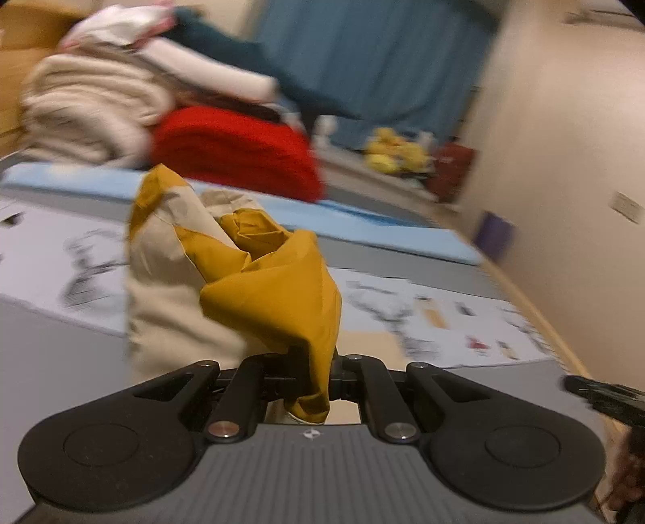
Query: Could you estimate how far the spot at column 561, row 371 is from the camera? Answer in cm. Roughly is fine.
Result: Close to 65 cm.
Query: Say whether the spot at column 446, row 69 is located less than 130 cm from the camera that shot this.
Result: no
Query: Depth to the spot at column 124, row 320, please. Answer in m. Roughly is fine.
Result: Close to 0.36 m.
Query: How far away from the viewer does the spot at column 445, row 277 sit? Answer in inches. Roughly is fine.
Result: It's 37 in away.
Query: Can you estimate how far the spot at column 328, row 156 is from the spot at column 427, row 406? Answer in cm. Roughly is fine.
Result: roughly 144 cm
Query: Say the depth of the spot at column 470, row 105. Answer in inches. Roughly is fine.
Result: Estimated at 74 in.
